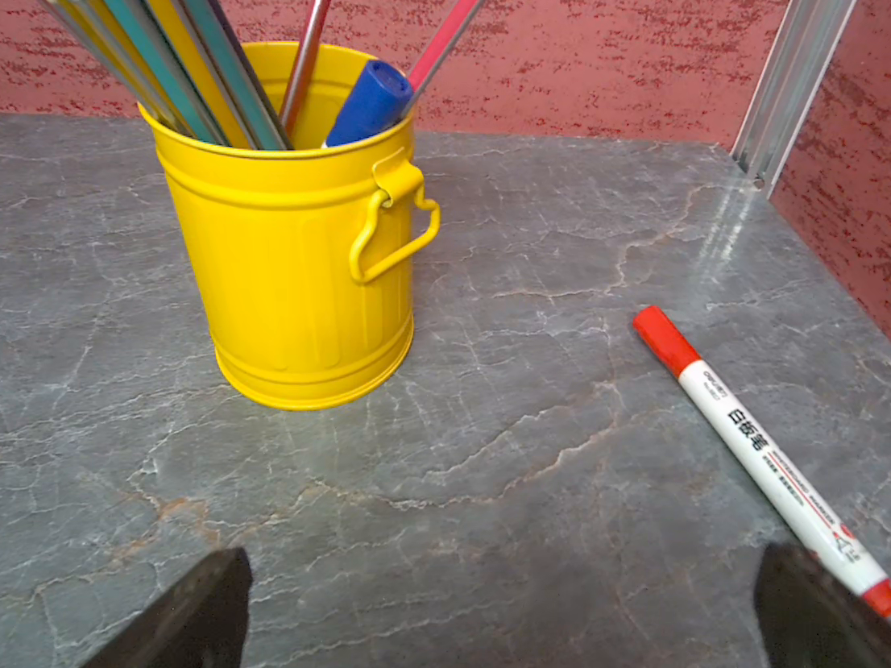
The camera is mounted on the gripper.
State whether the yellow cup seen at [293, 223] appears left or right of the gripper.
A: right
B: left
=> B
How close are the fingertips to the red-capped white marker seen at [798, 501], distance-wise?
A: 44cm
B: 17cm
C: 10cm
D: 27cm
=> B
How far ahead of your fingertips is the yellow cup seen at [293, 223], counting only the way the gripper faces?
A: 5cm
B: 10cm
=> B
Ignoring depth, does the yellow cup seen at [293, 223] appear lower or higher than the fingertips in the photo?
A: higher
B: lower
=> A
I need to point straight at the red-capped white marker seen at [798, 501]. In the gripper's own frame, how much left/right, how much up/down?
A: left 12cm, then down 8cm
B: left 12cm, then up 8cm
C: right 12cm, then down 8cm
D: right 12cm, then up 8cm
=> C
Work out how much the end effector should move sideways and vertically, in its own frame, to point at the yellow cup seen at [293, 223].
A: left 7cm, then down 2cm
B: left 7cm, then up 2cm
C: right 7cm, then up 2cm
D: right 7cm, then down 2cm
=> B
